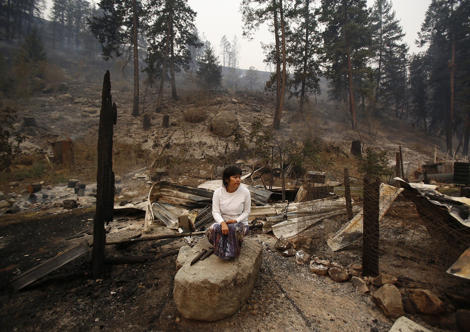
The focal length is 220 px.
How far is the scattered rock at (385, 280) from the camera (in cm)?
292.0
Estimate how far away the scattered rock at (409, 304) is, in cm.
248.8
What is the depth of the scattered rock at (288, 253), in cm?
407.8
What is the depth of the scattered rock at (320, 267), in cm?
346.3
